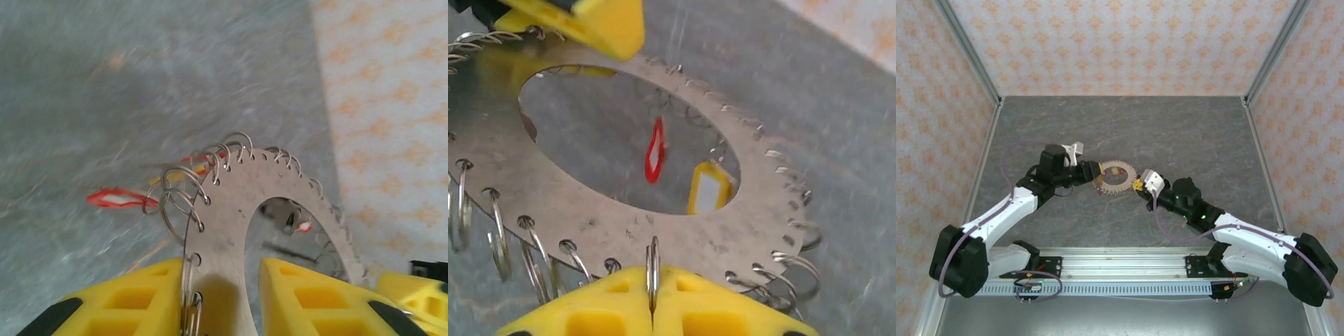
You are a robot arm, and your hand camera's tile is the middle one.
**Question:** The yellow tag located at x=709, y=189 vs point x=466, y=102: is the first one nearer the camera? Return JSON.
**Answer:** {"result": false}

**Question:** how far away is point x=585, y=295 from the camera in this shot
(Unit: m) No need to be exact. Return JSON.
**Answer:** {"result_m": 0.08}

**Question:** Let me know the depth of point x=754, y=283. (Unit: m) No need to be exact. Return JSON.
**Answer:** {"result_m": 0.12}

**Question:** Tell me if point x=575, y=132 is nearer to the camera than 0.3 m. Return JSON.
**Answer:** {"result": false}

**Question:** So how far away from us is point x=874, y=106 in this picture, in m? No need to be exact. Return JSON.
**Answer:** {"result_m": 0.50}

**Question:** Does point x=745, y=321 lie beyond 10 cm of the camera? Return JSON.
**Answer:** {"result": false}

